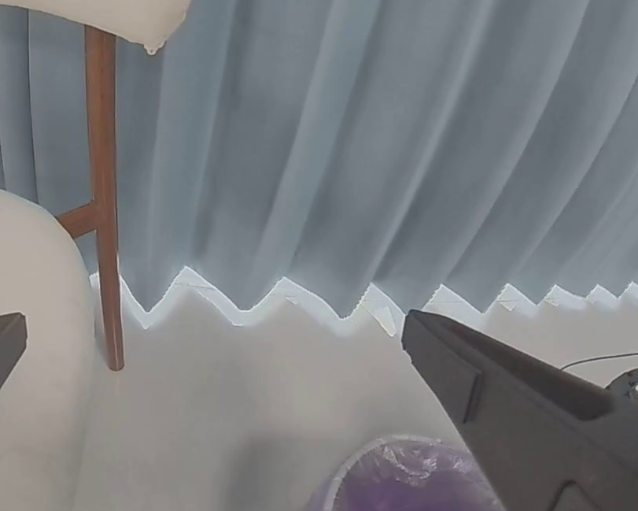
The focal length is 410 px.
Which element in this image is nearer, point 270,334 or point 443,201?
point 443,201

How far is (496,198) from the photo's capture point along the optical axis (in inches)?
27.19

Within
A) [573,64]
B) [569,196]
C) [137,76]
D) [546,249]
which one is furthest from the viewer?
[546,249]

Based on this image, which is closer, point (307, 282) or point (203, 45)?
point (203, 45)

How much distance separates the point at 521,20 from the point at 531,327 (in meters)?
0.741

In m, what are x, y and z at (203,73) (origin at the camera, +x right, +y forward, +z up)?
(-0.148, 0.487, 0.237)

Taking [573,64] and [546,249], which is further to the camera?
[546,249]

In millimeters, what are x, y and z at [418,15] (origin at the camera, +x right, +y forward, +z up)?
(152, 497, 311)

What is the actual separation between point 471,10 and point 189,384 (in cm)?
73.1

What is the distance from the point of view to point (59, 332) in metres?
0.244

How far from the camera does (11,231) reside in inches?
10.90

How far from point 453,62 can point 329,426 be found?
63.0 cm

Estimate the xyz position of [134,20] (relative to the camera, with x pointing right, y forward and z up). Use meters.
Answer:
(-0.099, 0.183, 0.127)

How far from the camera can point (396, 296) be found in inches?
34.19

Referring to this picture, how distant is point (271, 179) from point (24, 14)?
1.327 ft

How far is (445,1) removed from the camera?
0.475 metres

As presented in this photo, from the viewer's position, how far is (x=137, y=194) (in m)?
0.538

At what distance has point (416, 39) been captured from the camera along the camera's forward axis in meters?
0.516

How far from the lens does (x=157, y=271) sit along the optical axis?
68.1cm

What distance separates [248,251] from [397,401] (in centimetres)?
43.6

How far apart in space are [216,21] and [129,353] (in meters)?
0.588

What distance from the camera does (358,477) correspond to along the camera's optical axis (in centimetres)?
46.6

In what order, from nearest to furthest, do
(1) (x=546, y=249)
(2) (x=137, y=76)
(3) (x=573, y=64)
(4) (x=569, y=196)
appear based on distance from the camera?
(2) (x=137, y=76) → (3) (x=573, y=64) → (4) (x=569, y=196) → (1) (x=546, y=249)
